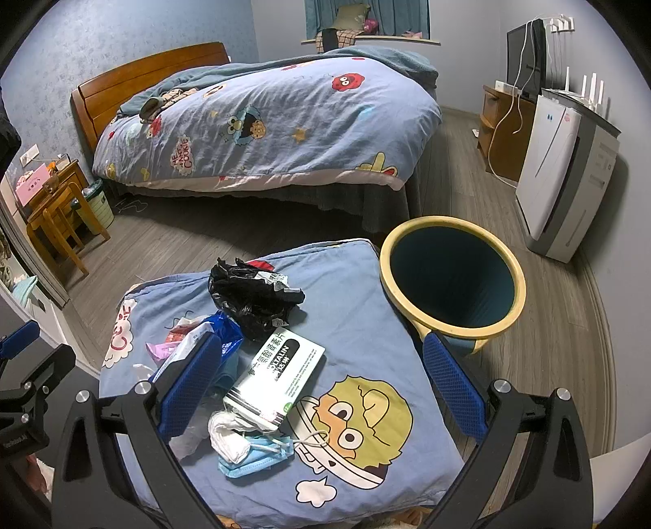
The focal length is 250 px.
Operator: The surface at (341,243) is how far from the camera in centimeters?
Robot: 46.3
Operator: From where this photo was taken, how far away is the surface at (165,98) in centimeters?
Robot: 82.1
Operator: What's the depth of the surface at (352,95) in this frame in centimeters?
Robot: 44.8
